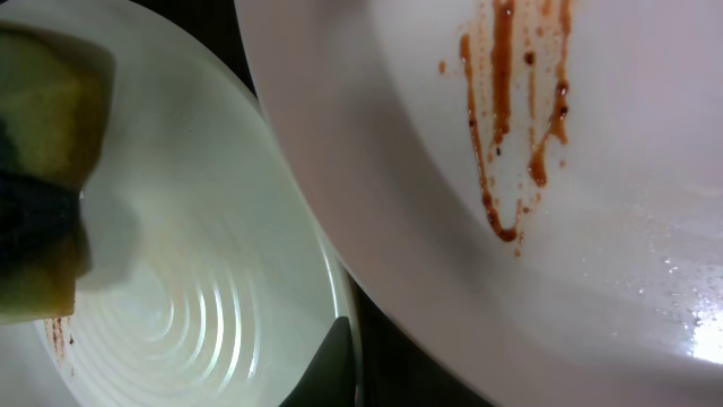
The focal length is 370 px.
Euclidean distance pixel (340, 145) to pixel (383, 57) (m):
0.023
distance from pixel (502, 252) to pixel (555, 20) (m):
0.052
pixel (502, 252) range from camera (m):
0.089
